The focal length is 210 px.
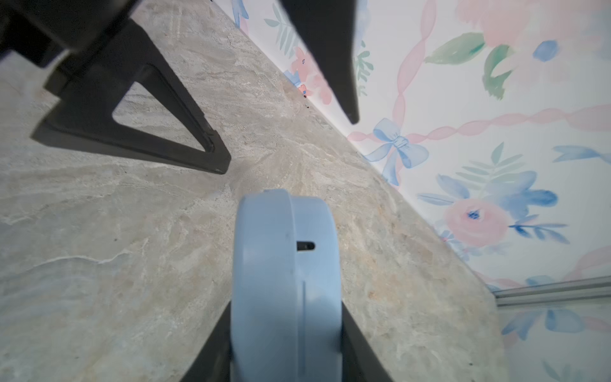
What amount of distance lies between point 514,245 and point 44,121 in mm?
807

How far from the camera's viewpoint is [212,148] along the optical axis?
0.130 m

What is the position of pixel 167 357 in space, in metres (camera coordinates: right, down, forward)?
(-0.121, 0.151, 0.208)

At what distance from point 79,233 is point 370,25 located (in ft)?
1.865

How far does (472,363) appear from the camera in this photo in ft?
1.386

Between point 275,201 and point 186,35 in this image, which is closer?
point 275,201

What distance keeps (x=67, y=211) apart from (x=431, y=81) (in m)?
0.611

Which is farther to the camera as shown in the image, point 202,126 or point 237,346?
point 202,126

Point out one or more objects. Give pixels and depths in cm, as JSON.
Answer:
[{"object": "blue alarm", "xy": [285, 265], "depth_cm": 7.4}]

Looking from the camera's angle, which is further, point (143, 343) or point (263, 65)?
point (263, 65)

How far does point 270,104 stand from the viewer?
466 mm

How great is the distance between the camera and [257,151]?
1.264ft

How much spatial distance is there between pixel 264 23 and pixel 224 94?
25.5 centimetres

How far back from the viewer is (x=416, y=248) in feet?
1.638

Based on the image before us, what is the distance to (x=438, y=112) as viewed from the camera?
0.465 metres

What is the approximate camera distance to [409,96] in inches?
18.64

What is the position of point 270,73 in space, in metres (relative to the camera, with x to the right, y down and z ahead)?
(-0.052, -0.266, 0.519)

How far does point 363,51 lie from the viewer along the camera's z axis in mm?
470
